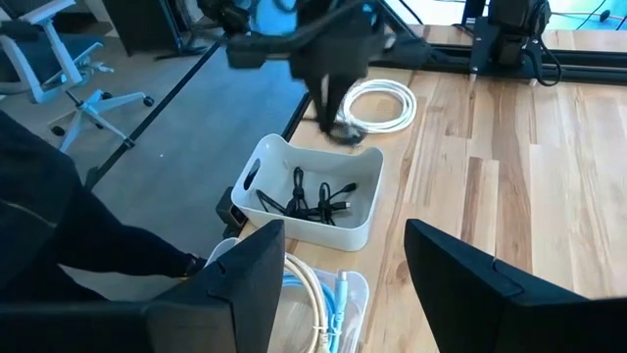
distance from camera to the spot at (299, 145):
59.7 cm
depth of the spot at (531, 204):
45.8 cm
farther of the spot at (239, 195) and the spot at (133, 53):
the spot at (133, 53)
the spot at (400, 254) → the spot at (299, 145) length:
27.2 cm
